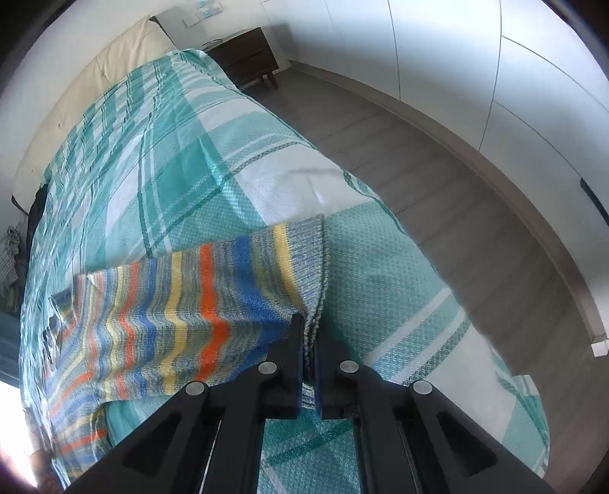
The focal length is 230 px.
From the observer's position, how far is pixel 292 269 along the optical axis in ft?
0.41

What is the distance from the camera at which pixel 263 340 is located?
119mm

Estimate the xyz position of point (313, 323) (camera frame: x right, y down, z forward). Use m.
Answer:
(0.003, 0.030, 0.109)

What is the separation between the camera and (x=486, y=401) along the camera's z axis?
3.18 inches

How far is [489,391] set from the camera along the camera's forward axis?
0.276ft

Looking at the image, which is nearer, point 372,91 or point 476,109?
point 476,109

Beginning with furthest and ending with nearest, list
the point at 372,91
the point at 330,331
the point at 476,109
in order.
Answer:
the point at 372,91
the point at 476,109
the point at 330,331

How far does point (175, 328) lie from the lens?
12.3cm

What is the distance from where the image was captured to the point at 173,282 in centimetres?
14.3

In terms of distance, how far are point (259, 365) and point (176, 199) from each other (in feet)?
0.53

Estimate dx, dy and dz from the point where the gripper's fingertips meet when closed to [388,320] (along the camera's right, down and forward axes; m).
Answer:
(0.038, -0.008, -0.023)

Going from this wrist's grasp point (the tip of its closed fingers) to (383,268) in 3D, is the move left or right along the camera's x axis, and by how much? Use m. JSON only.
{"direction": "right", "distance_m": 0.039}

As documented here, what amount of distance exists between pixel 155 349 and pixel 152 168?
0.667ft

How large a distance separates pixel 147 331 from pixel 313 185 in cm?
14.8

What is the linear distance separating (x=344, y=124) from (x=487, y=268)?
78.7 centimetres

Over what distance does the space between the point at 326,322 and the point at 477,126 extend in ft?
2.58

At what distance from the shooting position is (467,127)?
535mm

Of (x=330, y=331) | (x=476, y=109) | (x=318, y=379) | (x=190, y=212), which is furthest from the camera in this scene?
(x=476, y=109)

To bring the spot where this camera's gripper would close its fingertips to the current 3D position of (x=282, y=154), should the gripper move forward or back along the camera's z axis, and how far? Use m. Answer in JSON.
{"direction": "forward", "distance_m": 0.033}

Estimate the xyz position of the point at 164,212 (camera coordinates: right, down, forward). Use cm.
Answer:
(-12.4, -4.2, 17.2)

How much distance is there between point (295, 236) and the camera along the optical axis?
0.426 ft

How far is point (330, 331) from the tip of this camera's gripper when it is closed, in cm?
2.1

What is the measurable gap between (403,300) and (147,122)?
539 millimetres

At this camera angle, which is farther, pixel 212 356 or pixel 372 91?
pixel 372 91

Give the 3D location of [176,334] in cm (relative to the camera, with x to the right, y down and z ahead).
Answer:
(-8.1, 4.5, 12.3)

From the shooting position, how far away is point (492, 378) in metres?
0.09
